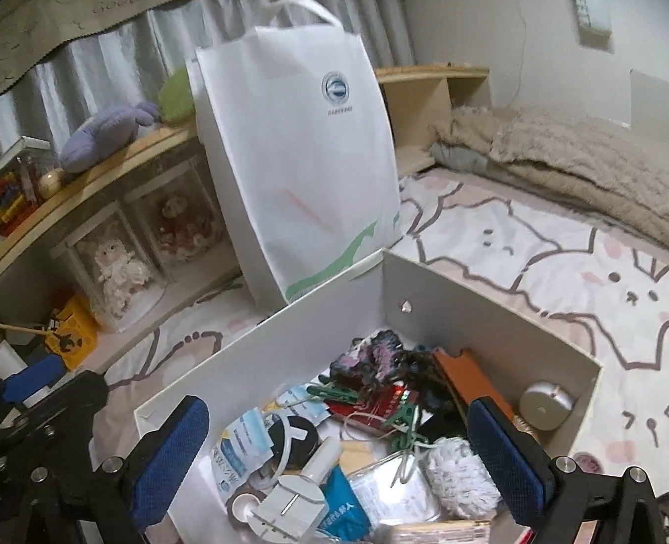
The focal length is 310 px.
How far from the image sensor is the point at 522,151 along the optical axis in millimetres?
603

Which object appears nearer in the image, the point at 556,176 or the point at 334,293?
the point at 334,293

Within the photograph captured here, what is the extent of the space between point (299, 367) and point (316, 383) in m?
0.03

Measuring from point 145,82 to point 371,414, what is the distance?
85.0cm

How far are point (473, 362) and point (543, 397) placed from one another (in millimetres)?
85

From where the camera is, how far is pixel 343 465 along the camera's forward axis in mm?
227

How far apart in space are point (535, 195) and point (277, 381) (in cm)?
70.6

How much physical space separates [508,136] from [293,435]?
800mm

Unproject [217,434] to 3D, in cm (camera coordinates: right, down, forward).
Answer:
(-12.3, 16.4, 26.8)

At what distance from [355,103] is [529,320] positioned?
0.32 metres

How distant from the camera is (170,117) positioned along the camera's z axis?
1.242ft

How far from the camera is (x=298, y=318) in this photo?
296 millimetres

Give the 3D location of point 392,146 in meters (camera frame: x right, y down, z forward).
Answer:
(0.093, -0.207, 0.470)

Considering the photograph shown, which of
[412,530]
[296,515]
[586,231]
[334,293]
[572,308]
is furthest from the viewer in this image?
[586,231]

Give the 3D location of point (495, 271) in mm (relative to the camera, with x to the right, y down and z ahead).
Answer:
(254, -7, 439)

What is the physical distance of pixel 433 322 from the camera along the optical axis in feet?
1.07

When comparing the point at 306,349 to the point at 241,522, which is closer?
the point at 241,522

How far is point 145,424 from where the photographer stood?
20.0cm

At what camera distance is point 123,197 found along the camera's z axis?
0.46 m

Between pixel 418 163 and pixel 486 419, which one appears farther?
pixel 418 163

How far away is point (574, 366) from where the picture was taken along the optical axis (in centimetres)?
19.3

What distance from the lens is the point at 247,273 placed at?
426 millimetres

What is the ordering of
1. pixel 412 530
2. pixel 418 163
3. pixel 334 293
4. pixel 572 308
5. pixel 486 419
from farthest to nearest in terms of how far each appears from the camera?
pixel 418 163 > pixel 572 308 > pixel 334 293 > pixel 412 530 > pixel 486 419
